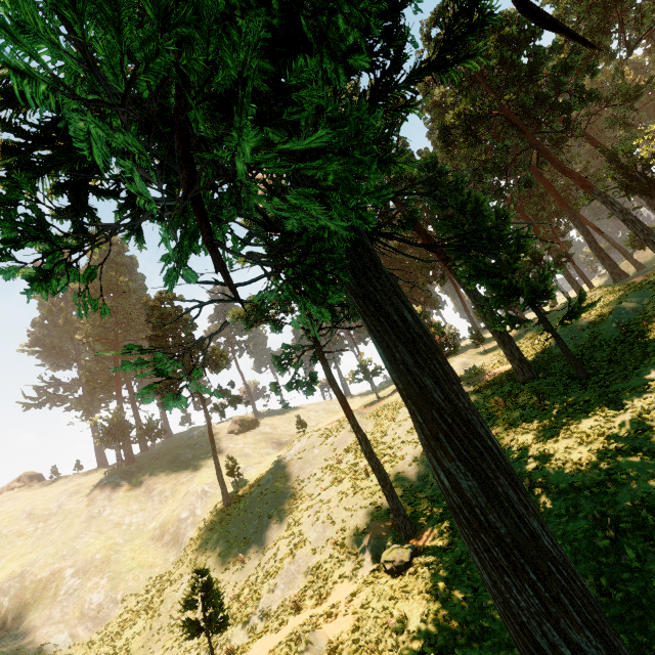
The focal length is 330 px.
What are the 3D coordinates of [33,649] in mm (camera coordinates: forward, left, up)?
(23766, 21352, -23357)

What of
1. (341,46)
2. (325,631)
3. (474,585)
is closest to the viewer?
(341,46)

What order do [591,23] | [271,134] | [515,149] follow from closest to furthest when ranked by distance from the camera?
[271,134]
[591,23]
[515,149]

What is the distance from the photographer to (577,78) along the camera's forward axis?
3431 cm

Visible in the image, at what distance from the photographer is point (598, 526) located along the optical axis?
392 inches

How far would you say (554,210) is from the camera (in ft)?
156

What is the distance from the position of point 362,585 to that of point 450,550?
4125mm

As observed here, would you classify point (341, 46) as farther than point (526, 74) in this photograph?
No

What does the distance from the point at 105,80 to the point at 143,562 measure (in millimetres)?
41053

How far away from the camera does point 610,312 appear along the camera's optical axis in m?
21.8

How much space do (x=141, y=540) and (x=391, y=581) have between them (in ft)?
109

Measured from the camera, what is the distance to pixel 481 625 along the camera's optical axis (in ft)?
32.3

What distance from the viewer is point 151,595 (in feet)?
88.4

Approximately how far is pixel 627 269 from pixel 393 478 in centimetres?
5824

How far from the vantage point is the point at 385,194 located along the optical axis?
3.30 metres

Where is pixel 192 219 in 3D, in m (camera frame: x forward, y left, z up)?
(3.46, 1.42, 1.14)

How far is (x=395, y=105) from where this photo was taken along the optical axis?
27.3m

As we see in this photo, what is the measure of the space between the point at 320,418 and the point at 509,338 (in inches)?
1792

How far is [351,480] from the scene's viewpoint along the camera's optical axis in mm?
23078

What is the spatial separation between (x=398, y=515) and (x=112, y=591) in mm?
28818

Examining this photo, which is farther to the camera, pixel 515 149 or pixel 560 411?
pixel 515 149

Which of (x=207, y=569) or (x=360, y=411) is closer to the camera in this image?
(x=207, y=569)

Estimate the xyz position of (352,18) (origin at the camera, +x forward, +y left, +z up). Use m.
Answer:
(3.15, -0.24, 2.97)
